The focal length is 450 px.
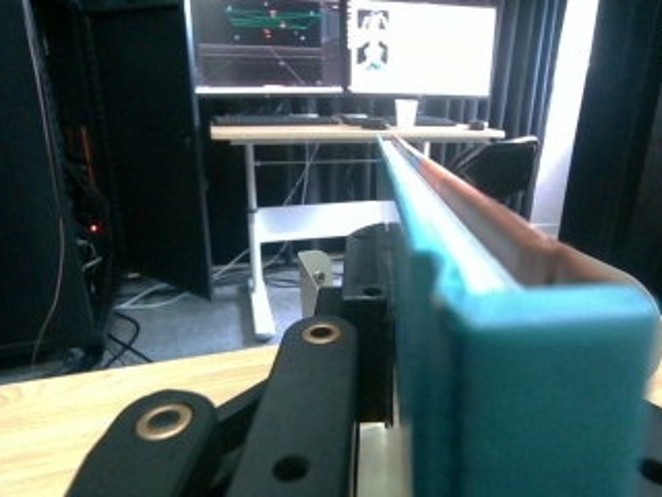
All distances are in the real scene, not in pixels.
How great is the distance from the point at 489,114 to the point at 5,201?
79.26 inches

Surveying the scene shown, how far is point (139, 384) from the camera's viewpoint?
461 millimetres

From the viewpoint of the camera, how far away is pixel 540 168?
95.51 inches

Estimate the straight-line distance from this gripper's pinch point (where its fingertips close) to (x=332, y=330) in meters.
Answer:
0.039

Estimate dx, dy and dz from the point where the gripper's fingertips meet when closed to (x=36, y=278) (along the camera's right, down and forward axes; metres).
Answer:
(-0.840, 0.076, 1.210)

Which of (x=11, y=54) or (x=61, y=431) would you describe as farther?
(x=11, y=54)

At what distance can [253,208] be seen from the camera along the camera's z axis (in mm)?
1845

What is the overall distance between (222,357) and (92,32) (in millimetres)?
1670

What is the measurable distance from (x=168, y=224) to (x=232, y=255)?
1.399 feet

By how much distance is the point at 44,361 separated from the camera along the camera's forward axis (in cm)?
141.8

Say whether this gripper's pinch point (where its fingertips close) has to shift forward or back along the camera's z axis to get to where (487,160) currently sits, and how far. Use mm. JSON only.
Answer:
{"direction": "forward", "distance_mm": 924}

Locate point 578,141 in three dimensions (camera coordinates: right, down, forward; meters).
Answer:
(0.815, -0.352, 1.414)

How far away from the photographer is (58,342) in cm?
143.7

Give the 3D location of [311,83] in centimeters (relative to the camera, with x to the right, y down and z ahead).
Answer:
(-7.5, -65.3, 179.5)

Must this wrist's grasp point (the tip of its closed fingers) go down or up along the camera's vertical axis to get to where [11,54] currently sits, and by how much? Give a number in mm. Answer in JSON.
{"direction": "up", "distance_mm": 469}

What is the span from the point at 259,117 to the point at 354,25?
521mm

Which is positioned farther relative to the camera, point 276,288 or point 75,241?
point 276,288

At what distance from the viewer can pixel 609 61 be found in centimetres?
129.6

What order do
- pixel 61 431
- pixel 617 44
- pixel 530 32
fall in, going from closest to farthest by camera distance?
pixel 61 431, pixel 617 44, pixel 530 32

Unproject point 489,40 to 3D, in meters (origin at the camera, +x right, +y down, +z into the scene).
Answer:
(0.672, -0.884, 1.851)

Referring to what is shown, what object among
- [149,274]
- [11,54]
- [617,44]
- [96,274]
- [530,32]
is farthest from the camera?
[530,32]

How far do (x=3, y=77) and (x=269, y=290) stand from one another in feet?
4.037

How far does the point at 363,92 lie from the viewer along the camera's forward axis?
1840mm

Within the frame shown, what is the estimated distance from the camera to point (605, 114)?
4.375ft

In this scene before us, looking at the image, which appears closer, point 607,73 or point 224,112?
point 607,73

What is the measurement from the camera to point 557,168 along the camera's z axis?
2447mm

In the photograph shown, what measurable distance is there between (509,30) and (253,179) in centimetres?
145.8
